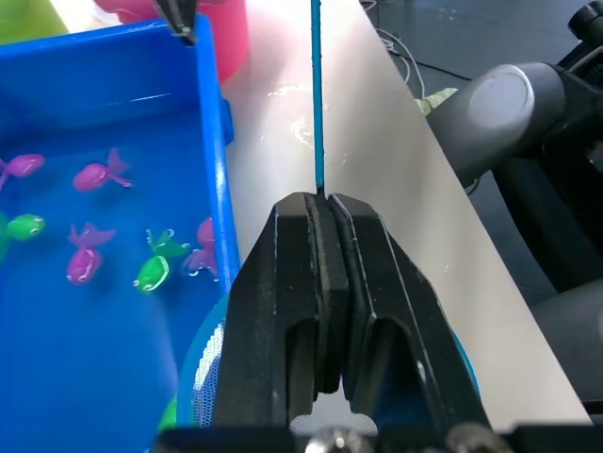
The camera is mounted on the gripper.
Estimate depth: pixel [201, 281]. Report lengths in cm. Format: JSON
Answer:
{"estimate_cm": 23.6}
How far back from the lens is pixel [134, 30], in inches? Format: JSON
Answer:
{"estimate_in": 9.5}
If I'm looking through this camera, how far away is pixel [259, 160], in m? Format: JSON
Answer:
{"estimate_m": 0.306}
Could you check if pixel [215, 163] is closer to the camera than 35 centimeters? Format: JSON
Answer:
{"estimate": true}
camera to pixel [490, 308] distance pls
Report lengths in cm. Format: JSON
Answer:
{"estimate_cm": 25.5}
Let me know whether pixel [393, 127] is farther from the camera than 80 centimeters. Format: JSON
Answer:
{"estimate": false}
